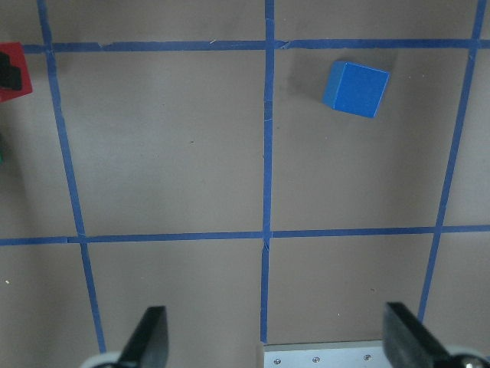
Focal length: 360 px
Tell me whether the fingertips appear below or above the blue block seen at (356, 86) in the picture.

In the picture, the fingertips are below the blue block seen at (356, 86).

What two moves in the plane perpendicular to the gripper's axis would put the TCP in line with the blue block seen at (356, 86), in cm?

You'd move 10.2 centimeters to the right and 13.5 centimeters up.

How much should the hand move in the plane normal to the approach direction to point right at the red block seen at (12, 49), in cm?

The in-plane displacement from the gripper axis to the red block seen at (12, 49) amounts to 23.8 centimeters to the left and 16.6 centimeters up.

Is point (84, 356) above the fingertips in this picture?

No.

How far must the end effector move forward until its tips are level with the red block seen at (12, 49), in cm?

20.0 centimeters from the fingertips.

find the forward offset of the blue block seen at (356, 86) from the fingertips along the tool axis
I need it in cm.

That'd be 22.8 centimeters.

